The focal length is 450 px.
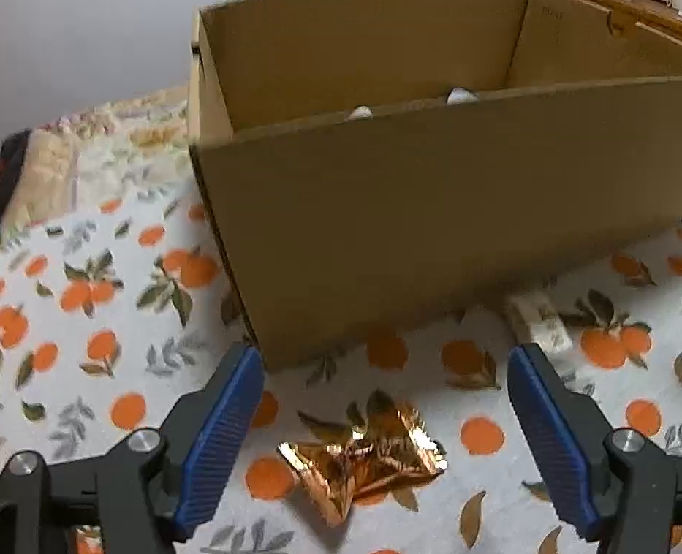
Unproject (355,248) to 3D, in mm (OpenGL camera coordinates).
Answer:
(5, 11, -169)

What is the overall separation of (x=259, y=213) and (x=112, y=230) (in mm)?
210

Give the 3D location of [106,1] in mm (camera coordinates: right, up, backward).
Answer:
(-1028, 1108, -1436)

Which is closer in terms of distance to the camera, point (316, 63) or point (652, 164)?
point (652, 164)

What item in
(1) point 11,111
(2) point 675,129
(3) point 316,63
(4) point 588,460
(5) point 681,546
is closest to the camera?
(4) point 588,460

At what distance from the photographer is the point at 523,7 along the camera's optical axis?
1.117ft

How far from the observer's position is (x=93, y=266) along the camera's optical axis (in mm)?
274

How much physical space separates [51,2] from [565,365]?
82.89 inches

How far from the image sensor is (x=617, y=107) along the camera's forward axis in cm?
15.6

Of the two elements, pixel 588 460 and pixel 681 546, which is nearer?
pixel 588 460

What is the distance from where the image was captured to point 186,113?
3.557ft

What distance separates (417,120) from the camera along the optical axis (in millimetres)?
135

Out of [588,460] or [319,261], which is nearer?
[588,460]

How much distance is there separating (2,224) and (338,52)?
2.142ft

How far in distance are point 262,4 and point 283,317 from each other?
24.6 centimetres

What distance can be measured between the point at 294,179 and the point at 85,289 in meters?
0.199

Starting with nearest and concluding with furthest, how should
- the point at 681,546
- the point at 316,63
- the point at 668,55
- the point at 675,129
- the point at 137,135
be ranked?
the point at 681,546 → the point at 675,129 → the point at 668,55 → the point at 316,63 → the point at 137,135

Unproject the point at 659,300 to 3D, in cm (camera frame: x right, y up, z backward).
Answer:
(18.6, -1.8, -21.7)

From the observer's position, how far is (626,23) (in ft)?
3.617

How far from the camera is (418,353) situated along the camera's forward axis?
214 mm

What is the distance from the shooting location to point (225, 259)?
15.6 cm

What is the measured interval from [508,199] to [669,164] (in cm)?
12.4

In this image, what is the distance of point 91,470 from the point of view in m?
0.074
